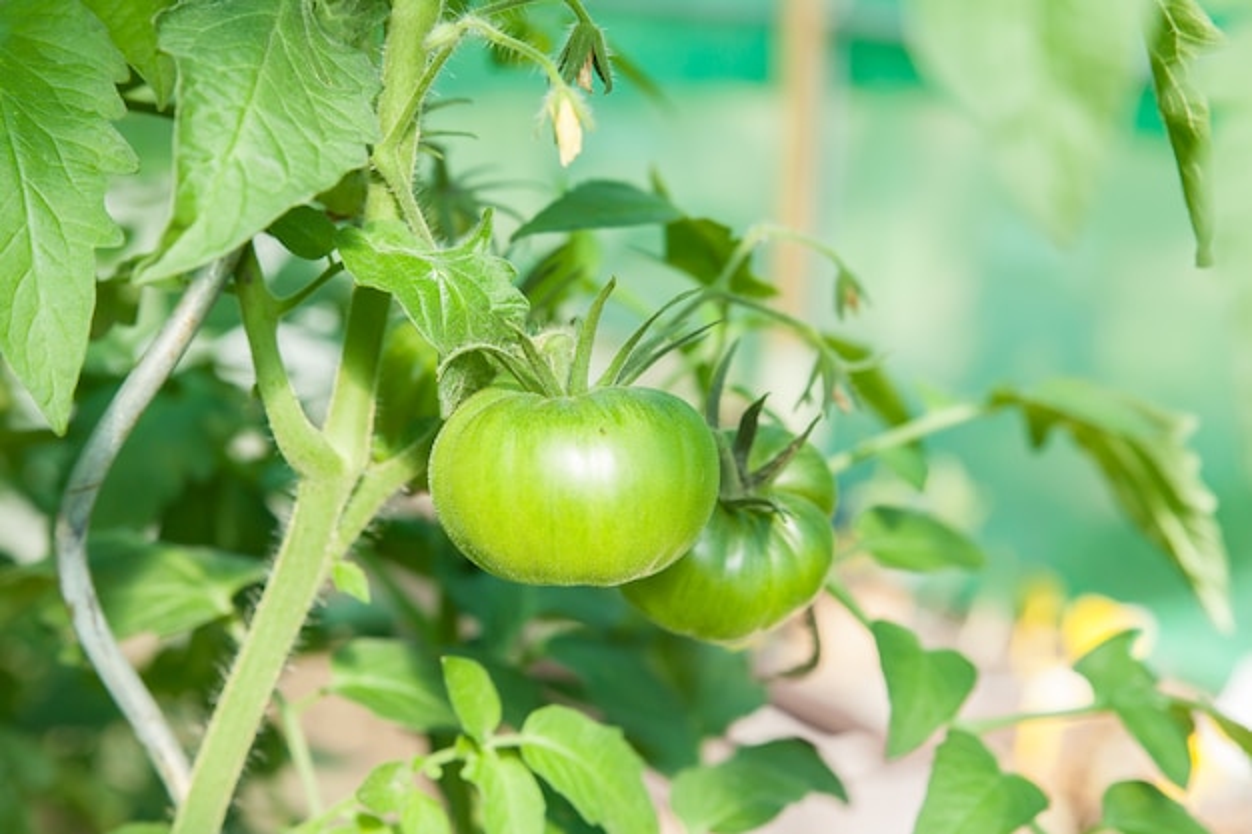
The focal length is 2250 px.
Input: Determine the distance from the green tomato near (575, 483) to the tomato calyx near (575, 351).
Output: 4.9 centimeters
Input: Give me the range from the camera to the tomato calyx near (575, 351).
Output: 55.6 centimeters
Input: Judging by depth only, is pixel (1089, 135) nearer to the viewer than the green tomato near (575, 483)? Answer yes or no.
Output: Yes
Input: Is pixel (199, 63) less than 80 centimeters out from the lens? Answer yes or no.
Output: Yes
